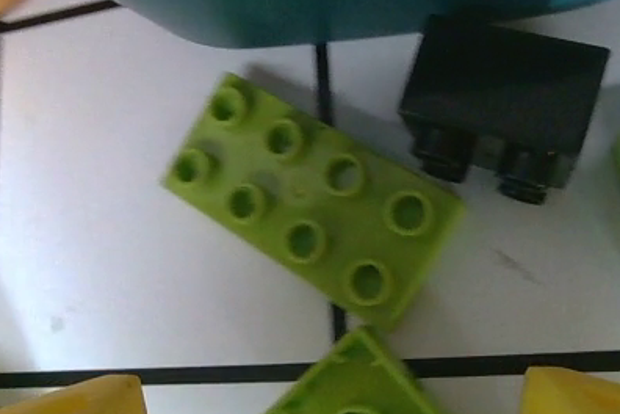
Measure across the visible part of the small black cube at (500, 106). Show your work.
Physical span ~ 3.1 cm
Edges: (409, 80), (586, 132)
Span in the image = sqrt((586 - 409)**2 + (132 - 80)**2) = 184 px
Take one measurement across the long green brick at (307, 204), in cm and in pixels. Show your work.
Physical span ~ 3.1 cm
Edges: (277, 259), (346, 135)
Span in the image = sqrt((346 - 277)**2 + (259 - 135)**2) = 142 px
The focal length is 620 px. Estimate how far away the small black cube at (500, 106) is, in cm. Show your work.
Distance = focal length * physical span / span in the image = 620 * 3.1 / 184 = 10.4 cm
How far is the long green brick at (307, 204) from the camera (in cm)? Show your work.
Distance = focal length * physical span / span in the image = 620 * 3.1 / 142 = 13.5 cm
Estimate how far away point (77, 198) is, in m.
0.163
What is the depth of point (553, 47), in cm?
10.4
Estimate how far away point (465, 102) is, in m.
0.107
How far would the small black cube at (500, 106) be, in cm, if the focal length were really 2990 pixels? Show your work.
Distance = focal length * physical span / span in the image = 2990 * 3.1 / 184 = 50.4 cm
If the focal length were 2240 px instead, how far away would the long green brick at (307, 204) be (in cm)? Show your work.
Distance = focal length * physical span / span in the image = 2240 * 3.1 / 142 = 48.9 cm
